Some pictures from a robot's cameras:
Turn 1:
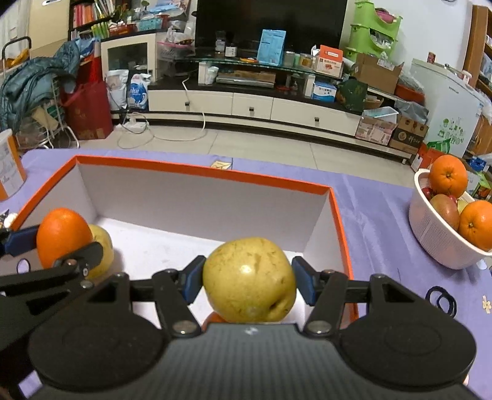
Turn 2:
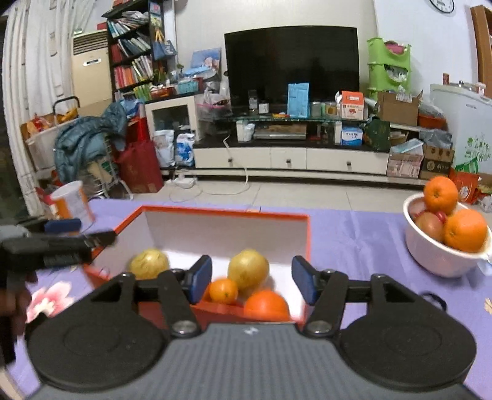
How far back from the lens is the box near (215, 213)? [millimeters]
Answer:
348 mm
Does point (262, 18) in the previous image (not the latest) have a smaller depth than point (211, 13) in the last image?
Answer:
yes
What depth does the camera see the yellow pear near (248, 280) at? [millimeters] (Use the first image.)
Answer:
108 mm
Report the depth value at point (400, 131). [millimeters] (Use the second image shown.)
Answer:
1309 mm
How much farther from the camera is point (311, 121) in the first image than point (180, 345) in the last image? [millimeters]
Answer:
1297 mm
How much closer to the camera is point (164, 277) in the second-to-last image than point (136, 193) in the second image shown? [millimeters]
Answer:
1536 mm
